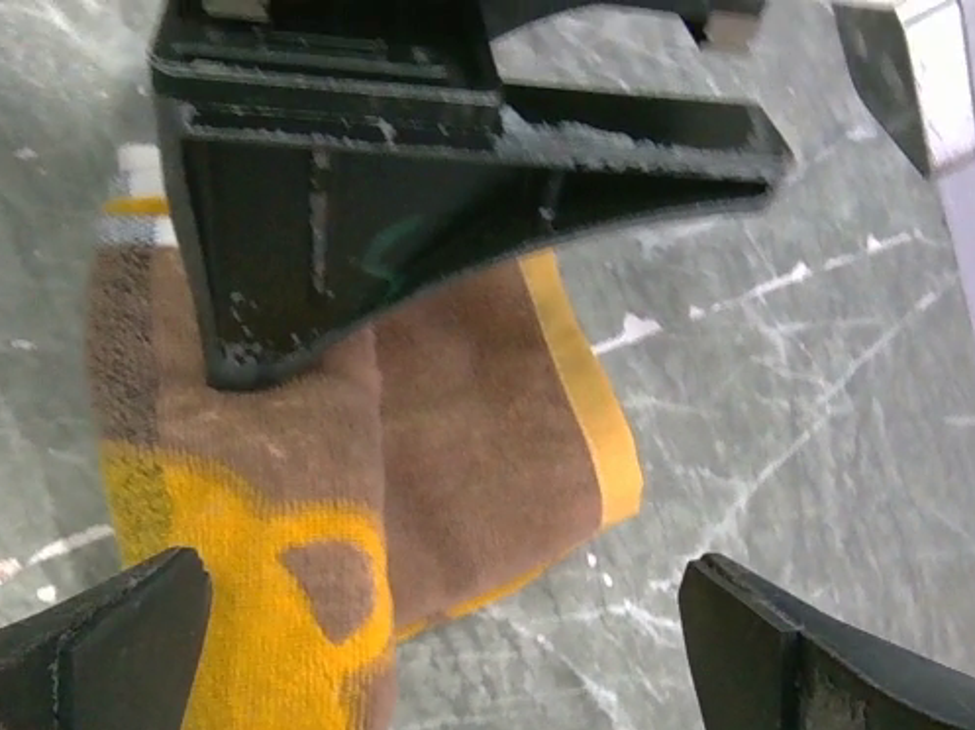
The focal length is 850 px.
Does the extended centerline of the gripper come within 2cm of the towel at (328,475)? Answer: no
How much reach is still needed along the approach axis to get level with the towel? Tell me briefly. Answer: 3.6cm forward.
